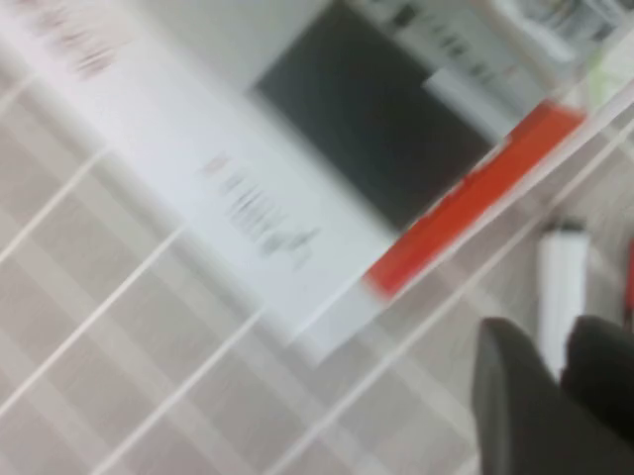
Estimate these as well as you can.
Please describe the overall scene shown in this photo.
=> A blurry, close view shows a flat, mostly white item with a dark rectangle and a bright red strip, lying at an angle on a striped surface. To its right is a slim white object with a dark tip, and a dark shape, probably part of the gripper, enters at the lower right corner.
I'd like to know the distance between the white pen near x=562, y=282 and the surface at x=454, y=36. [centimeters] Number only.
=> 9.6
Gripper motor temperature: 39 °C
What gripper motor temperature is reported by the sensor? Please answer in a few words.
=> 39 °C
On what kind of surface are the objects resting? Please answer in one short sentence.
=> They are resting on a grey surface patterned with pale stripes and white lines.
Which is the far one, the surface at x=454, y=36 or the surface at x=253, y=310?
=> surface at x=253, y=310
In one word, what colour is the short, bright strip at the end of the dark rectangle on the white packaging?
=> Red
